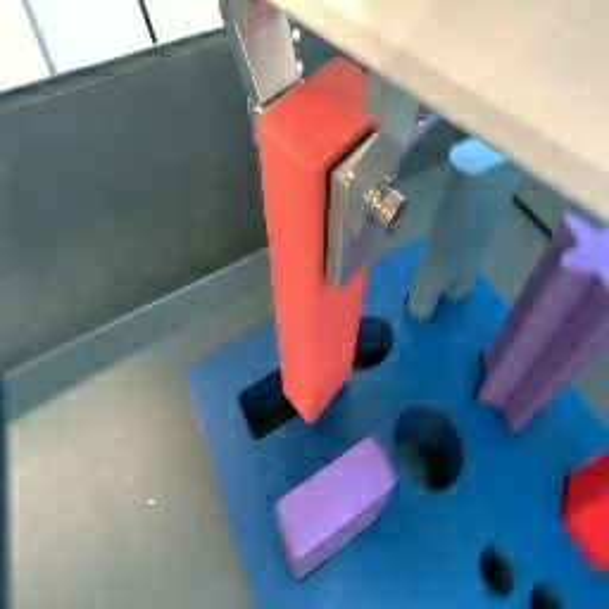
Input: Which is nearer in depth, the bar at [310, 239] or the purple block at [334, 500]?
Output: The bar
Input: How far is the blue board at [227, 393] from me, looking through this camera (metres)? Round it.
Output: 0.25 metres
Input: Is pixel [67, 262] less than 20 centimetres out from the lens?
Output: Nope
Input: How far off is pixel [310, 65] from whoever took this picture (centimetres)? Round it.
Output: 32 centimetres
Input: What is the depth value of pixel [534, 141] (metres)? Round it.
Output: 0.06 metres
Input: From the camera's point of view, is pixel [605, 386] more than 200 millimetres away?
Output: Yep
